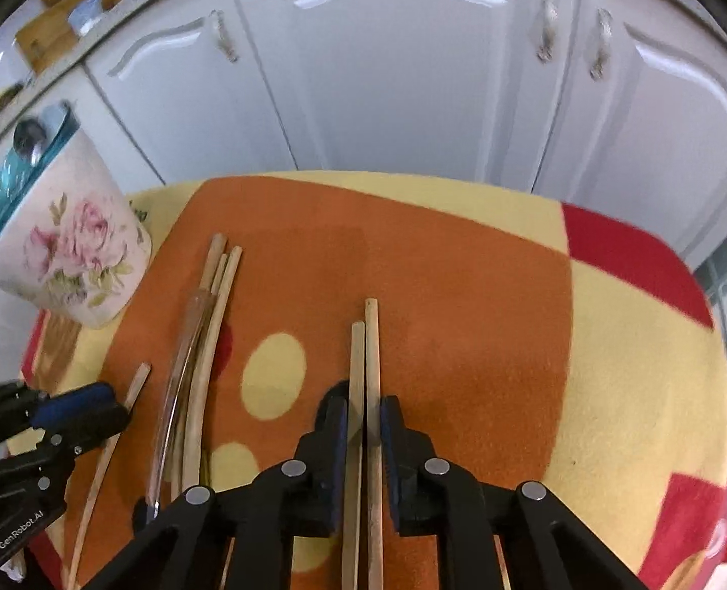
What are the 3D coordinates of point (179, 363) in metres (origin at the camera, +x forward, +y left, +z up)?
(0.136, 0.093, -0.033)

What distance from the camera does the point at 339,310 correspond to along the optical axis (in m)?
0.147

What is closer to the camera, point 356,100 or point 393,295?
point 393,295

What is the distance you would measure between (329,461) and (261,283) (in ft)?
0.355

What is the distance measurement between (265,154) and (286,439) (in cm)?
60.0

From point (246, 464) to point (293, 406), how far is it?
35 millimetres

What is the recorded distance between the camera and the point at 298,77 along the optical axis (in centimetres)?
40.0

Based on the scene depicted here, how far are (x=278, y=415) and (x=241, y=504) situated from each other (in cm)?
6.4

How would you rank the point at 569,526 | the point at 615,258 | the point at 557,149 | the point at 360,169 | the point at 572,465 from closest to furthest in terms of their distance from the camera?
the point at 569,526 → the point at 572,465 → the point at 615,258 → the point at 557,149 → the point at 360,169

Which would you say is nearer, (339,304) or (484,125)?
(339,304)

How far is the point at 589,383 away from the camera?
112 millimetres

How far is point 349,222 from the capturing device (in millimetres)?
173

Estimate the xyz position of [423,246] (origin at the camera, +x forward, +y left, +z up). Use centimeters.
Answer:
(15.9, -3.1, 2.5)

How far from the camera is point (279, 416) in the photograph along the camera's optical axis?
12.7 centimetres

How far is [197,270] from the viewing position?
175mm

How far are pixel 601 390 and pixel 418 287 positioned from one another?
4.09 inches

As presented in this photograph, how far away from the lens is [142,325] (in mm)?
163

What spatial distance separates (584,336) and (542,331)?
2.4 cm

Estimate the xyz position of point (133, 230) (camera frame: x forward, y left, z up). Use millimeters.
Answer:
(172, 159, 50)

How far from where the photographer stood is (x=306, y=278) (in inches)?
6.28

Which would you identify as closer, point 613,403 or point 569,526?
point 569,526

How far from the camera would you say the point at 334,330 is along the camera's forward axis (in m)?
0.143

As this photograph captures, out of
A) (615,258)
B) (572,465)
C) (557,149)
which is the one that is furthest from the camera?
(557,149)
